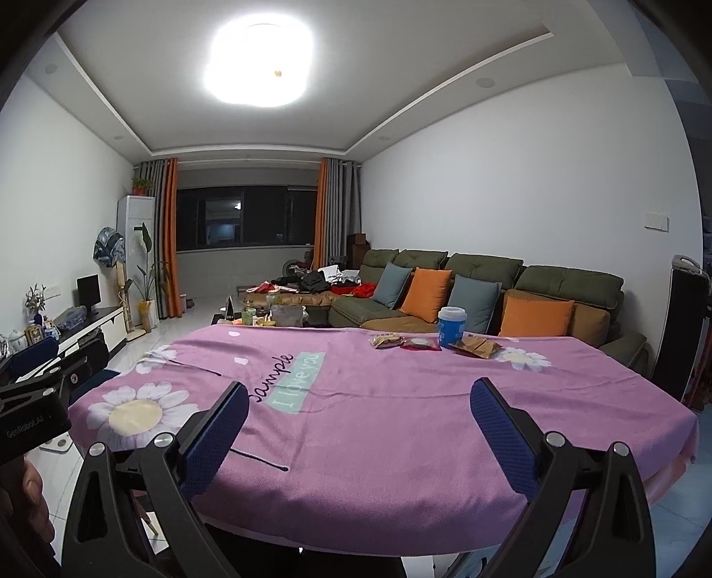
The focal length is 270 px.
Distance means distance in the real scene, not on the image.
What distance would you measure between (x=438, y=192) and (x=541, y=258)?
1.347 metres

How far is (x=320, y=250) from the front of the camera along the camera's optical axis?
4034 millimetres

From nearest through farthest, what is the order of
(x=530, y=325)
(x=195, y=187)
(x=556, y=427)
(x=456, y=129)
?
(x=556, y=427) < (x=530, y=325) < (x=456, y=129) < (x=195, y=187)

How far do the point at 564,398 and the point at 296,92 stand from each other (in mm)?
2830

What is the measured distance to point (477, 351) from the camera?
0.483 meters

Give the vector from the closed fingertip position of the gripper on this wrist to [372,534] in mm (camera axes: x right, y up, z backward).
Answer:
(10, -139, -28)

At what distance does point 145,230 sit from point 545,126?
420.7 cm

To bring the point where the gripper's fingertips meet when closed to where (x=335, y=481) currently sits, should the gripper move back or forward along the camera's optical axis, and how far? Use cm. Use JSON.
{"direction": "forward", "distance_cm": 7.1}

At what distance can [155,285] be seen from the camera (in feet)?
9.762

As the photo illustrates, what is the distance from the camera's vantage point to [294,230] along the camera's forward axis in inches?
200.13

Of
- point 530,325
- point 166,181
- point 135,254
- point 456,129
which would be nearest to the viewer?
point 530,325

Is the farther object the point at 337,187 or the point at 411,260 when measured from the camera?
the point at 337,187

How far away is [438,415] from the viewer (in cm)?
30.1

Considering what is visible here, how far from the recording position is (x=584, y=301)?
107.9 centimetres

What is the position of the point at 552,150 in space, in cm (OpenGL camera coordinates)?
(133.2, 108.9, -129.0)

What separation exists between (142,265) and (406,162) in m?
3.608

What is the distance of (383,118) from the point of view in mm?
2594

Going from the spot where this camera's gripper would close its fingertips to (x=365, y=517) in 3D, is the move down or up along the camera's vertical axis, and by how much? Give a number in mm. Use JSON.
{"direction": "down", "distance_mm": 126}

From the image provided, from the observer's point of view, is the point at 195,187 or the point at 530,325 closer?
the point at 530,325

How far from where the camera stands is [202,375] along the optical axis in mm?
364

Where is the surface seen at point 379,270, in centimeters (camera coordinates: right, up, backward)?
(23.1, 41.8, -303.5)

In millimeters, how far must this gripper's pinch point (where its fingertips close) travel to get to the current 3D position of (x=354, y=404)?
215

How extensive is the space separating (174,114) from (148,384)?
3.082m

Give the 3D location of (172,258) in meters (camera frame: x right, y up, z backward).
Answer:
(-2.639, 0.694, -3.175)

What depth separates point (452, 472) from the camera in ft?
0.670

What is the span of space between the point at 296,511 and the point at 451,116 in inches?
120.34

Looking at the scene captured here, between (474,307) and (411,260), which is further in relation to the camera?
(411,260)
